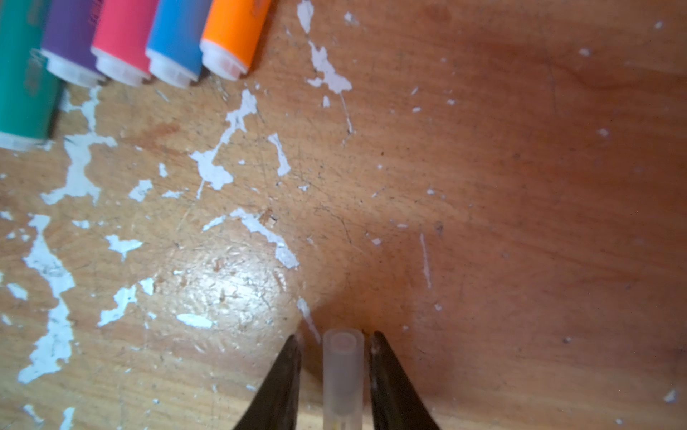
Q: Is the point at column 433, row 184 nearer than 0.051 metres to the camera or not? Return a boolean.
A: False
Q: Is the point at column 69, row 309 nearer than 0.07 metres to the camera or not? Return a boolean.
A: False
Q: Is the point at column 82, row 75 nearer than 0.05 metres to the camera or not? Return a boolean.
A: False
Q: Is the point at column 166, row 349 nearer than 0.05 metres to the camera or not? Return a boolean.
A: False
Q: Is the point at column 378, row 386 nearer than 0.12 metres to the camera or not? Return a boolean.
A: True
